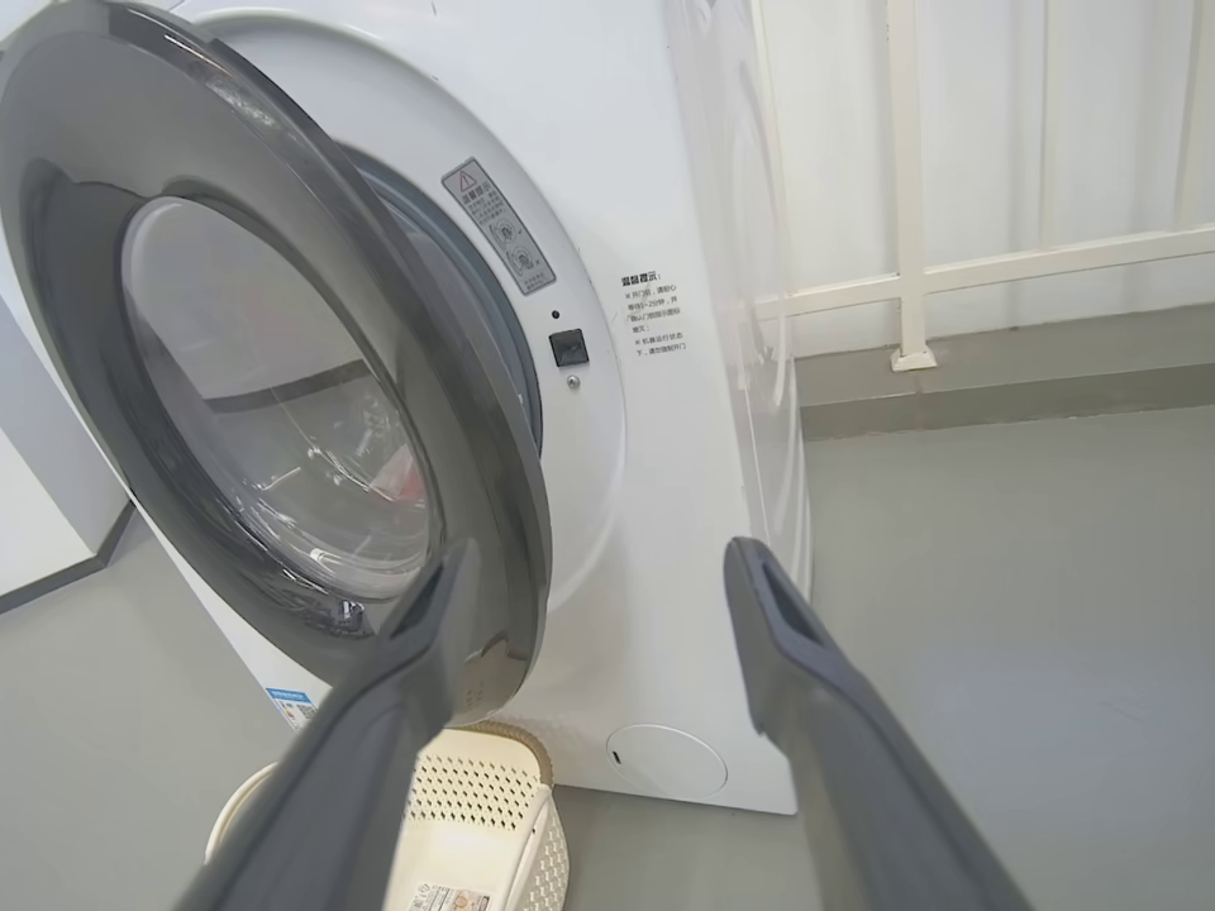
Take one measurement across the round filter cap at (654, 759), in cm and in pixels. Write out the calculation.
Actual size ≈ 10.0 cm
Edges: (608, 753), (727, 771)
Apparent size = sqrt((727 - 608)^2 + (771 - 753)^2) = 120 px
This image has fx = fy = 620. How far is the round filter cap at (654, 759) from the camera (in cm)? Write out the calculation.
Depth = focal length * actual size / apparent size = 620 * 10.0 / 120 = 51.7 cm
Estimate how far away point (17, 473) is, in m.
1.260
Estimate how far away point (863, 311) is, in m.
1.005
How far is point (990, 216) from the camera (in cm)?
89.9
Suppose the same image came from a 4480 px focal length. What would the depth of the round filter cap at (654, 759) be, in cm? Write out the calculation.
Depth = focal length * actual size / apparent size = 4480 * 10.0 / 120 = 373.3 cm
